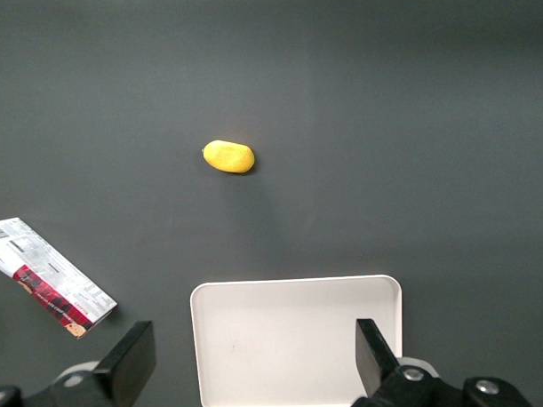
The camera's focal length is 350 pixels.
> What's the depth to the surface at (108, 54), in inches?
23.2 inches
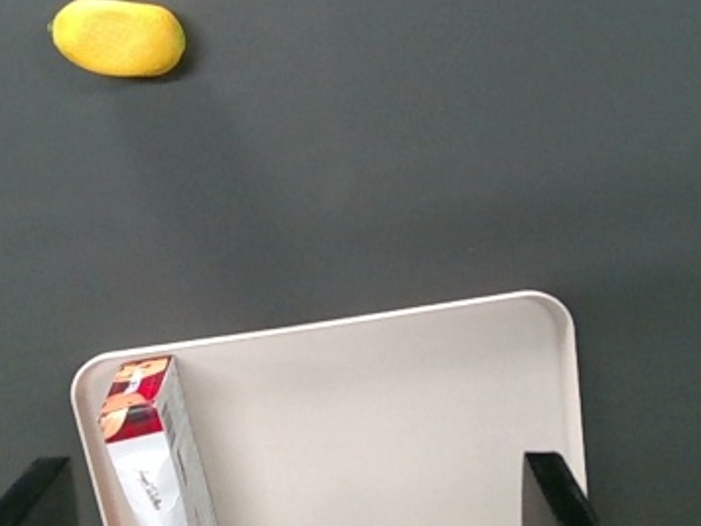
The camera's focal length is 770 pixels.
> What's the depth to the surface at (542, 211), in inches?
21.9 inches
